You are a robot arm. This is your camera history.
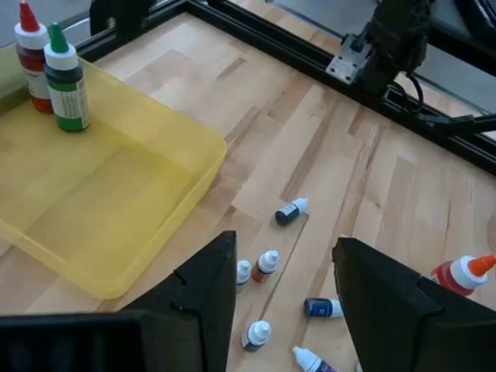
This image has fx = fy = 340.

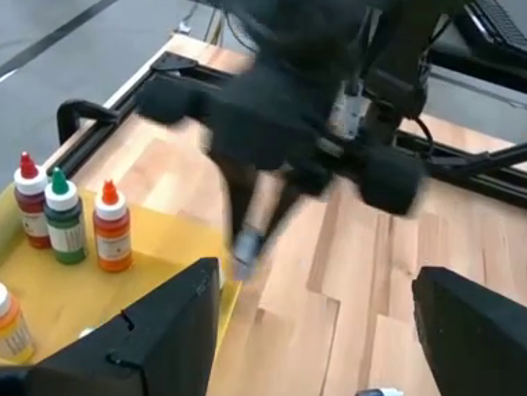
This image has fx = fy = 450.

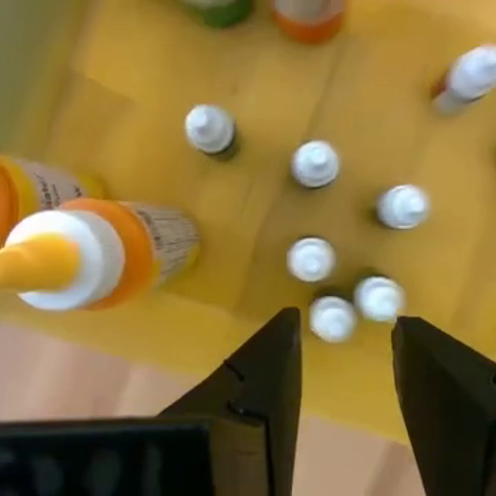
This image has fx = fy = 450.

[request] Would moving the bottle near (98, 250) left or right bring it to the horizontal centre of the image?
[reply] Right
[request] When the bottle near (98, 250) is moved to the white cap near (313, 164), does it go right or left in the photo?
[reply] Right
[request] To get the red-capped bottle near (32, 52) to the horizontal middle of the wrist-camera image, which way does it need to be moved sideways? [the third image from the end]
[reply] Right
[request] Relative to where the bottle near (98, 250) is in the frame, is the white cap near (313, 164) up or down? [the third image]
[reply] Up
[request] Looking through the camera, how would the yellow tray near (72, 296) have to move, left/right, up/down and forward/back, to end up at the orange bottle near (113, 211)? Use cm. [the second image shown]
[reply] 5.3 cm right; 8.6 cm up; 3.3 cm back
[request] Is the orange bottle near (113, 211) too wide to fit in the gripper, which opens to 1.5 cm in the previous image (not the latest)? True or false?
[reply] True
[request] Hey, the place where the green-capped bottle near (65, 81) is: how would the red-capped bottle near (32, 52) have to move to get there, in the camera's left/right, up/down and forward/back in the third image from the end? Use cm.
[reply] 3.1 cm right; 2.8 cm down; 0.3 cm forward
